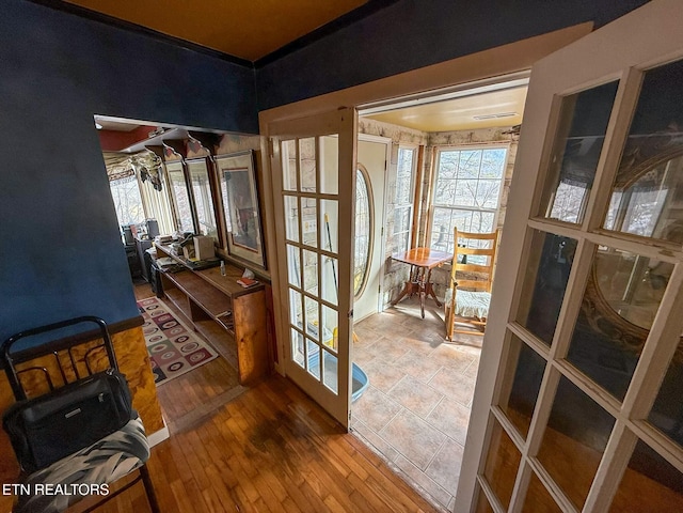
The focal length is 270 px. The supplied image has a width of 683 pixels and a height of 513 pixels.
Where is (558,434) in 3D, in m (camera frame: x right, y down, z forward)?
(0.65, 0.53, 0.80)

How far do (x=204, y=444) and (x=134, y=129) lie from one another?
3.46m

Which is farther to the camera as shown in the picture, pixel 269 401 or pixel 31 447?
pixel 269 401

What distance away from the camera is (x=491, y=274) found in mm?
2922

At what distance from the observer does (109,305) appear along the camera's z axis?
1.44 meters

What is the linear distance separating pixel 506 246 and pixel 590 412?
0.49m

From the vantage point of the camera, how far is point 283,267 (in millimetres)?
1950

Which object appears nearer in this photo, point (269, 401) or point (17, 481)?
point (17, 481)

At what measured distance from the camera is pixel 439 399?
84.7 inches

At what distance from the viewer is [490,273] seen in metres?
2.93

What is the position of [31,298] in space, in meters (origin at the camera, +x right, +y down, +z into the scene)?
(-1.42, 0.19, 1.23)

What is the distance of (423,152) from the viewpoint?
3.41 m

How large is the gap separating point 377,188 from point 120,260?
236 centimetres

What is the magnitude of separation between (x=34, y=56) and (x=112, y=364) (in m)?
1.41

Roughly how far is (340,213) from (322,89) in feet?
2.11

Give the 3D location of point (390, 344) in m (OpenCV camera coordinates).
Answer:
(0.52, 0.93, 2.85)

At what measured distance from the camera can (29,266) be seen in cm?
121

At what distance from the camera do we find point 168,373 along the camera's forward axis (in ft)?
7.89

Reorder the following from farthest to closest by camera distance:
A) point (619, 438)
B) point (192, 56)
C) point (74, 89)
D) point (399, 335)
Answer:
point (399, 335) → point (192, 56) → point (74, 89) → point (619, 438)

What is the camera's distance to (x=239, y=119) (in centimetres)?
172

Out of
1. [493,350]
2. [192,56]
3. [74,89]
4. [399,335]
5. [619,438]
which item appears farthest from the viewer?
[399,335]

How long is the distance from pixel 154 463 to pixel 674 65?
105 inches

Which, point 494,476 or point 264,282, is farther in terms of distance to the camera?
point 264,282
